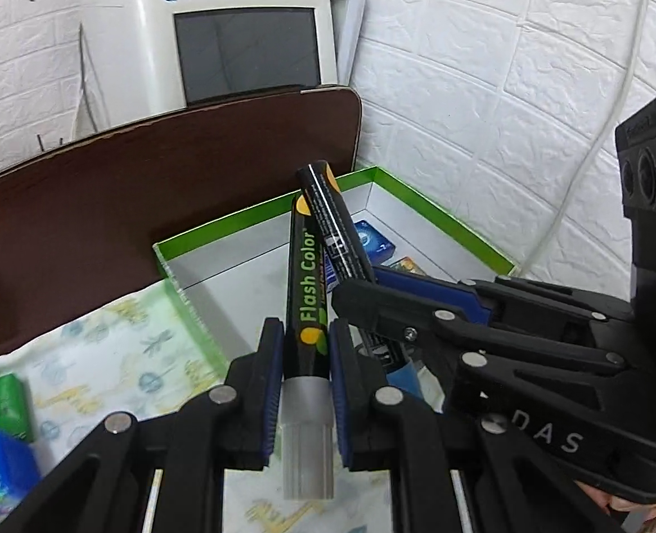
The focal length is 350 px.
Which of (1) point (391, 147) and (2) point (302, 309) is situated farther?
(1) point (391, 147)

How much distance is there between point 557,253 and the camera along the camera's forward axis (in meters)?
0.28

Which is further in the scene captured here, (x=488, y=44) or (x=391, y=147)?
(x=391, y=147)

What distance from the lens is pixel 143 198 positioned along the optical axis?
0.23 m

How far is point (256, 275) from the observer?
1.120 ft

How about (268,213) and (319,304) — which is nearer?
(319,304)

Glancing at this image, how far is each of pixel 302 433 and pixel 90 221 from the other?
0.22m

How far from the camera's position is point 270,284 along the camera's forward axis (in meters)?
0.34

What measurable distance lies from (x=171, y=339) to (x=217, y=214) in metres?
0.12

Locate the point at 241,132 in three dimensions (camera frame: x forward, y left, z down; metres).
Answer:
(0.266, 0.072, -0.111)

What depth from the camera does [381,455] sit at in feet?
0.22

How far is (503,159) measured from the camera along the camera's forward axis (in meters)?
0.29

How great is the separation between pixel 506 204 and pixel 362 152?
0.19 meters

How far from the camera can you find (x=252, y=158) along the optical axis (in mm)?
289

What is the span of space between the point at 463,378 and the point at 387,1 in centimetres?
37.2

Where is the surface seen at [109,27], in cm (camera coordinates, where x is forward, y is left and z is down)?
(24.6, 23.3, -25.4)

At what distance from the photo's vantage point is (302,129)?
1.019 feet
